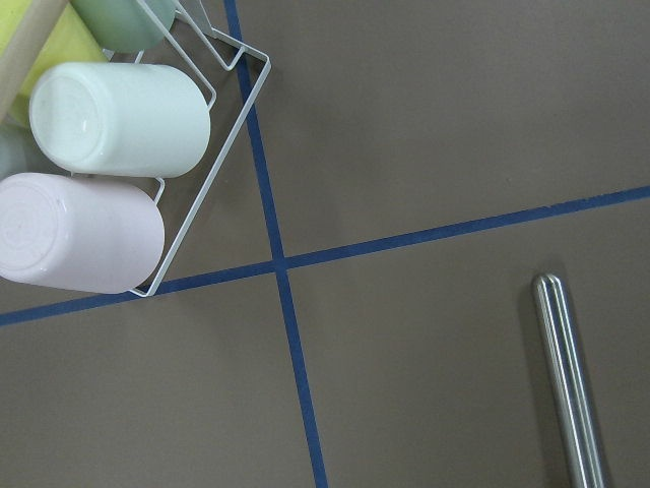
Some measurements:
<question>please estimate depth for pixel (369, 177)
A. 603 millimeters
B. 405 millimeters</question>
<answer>B</answer>
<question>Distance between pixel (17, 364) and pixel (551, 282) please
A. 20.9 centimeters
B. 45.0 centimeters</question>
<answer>B</answer>
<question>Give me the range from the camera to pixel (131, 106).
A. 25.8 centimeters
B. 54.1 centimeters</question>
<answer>A</answer>
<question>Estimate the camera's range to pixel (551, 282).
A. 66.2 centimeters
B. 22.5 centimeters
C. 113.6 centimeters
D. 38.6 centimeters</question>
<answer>D</answer>
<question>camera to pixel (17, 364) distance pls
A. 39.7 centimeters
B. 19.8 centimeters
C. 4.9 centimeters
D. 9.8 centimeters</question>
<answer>A</answer>
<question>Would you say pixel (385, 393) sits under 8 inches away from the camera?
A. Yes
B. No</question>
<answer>B</answer>
